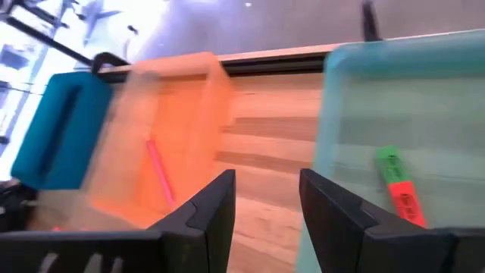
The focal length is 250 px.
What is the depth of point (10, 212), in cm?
55.9
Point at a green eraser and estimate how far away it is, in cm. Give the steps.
Location: (392, 171)
Opposite edges: (383, 146), (397, 181)
Size in the image = sqrt((397 - 383)^2 + (181 - 146)^2) = 38 px
Real size: about 3.9 cm
Depth = focal length * real size / size in the image = 250 * 3.9 / 38 = 25.7 cm
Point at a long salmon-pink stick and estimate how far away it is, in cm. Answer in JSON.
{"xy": [154, 152], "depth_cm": 43.3}
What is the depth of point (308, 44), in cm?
142.6
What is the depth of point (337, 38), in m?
1.34
